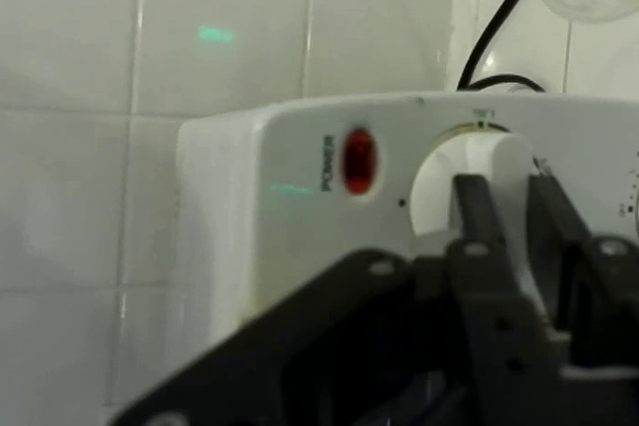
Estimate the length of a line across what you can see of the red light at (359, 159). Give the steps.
Actual size: about 1.6 cm
Edge pixels: (359, 129), (359, 194)
Size in the image = 194 - 129 = 65 px
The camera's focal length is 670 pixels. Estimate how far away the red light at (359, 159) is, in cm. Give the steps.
Depth = focal length * actual size / size in the image = 670 * 1.6 / 65 = 16.5 cm
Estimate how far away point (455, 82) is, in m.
0.51
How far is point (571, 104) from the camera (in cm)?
18.9
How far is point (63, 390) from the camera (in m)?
0.43
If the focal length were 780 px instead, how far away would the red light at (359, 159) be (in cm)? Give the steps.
Depth = focal length * actual size / size in the image = 780 * 1.6 / 65 = 19.2 cm
